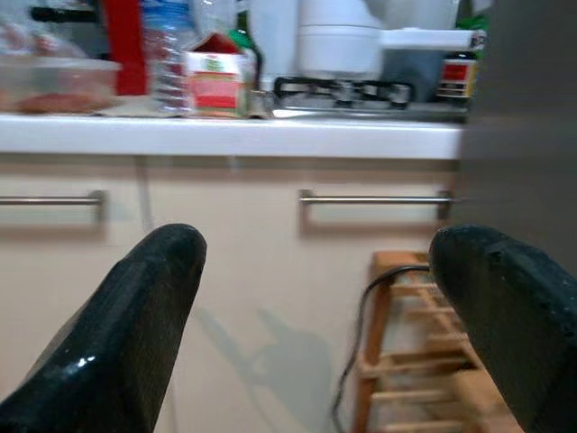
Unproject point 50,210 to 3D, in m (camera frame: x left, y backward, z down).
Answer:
(0.291, -0.441, -0.003)

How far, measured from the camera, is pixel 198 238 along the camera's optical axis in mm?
97

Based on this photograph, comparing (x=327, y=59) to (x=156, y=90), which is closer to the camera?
(x=156, y=90)

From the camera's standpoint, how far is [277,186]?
0.451 m

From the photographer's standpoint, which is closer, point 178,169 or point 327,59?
point 178,169

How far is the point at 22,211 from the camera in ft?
1.440

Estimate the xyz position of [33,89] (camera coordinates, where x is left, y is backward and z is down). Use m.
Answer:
(0.287, -0.407, -0.139)

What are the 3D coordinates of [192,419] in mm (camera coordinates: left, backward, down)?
(158, -593, 338)

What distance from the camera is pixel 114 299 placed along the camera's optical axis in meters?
0.063

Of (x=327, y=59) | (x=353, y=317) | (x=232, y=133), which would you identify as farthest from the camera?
(x=327, y=59)

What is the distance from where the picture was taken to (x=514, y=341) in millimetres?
72

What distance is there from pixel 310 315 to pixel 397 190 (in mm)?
215

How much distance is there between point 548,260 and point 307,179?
0.382 m

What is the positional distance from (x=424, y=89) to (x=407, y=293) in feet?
1.746

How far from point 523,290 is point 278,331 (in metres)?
0.496

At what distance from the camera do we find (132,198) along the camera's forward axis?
444 mm

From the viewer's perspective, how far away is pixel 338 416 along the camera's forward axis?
1.997 feet

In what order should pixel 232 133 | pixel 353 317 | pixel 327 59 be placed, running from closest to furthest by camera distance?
pixel 232 133, pixel 353 317, pixel 327 59

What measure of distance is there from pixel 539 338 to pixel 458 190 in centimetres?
41.7

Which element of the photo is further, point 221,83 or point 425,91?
point 425,91

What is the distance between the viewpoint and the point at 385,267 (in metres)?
0.476

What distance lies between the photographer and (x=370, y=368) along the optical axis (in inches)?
21.22

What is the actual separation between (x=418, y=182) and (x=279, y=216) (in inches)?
7.19
